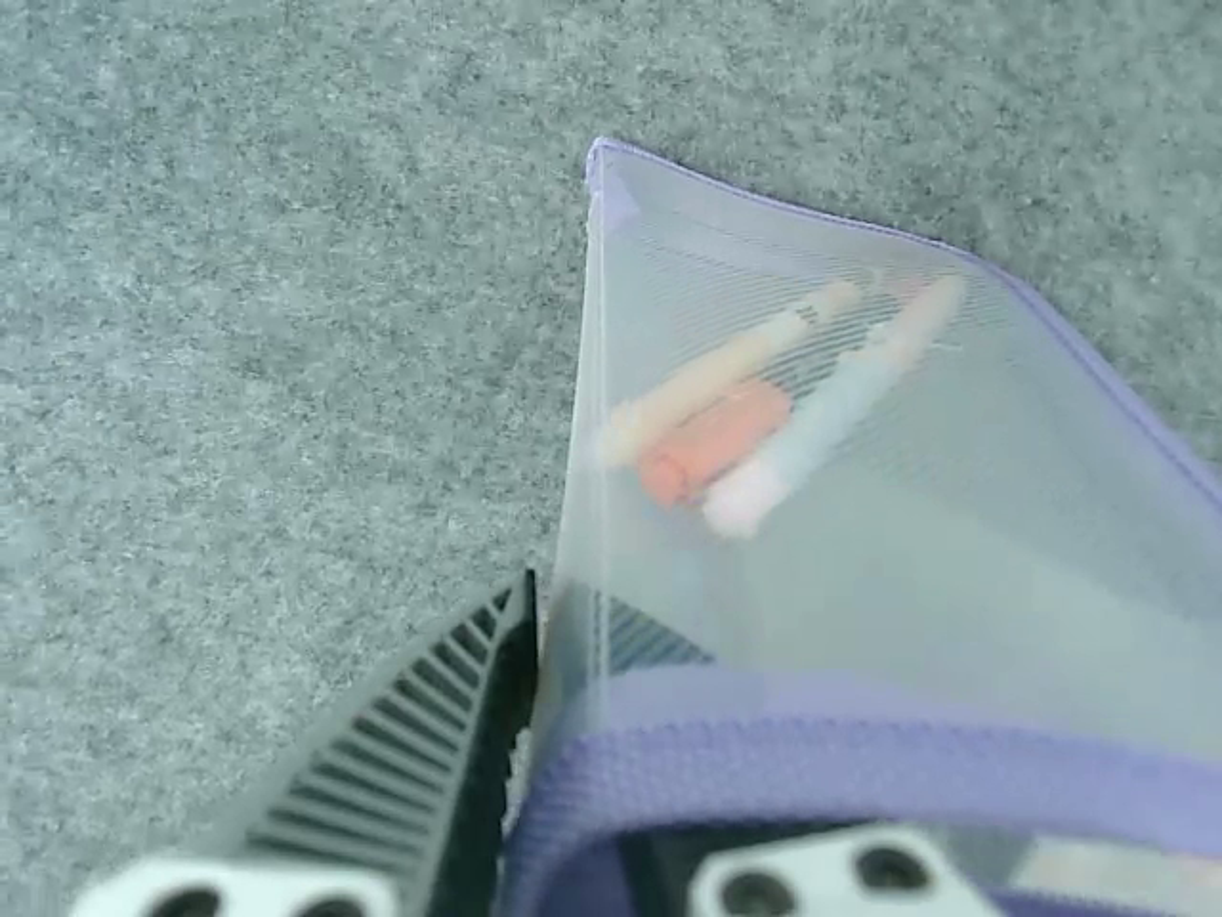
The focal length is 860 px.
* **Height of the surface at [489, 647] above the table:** 0.15 meters
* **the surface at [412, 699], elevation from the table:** 0.16 meters
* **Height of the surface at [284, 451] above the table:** 0.00 meters
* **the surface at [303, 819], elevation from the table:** 0.18 meters
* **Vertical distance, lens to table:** 0.26 meters
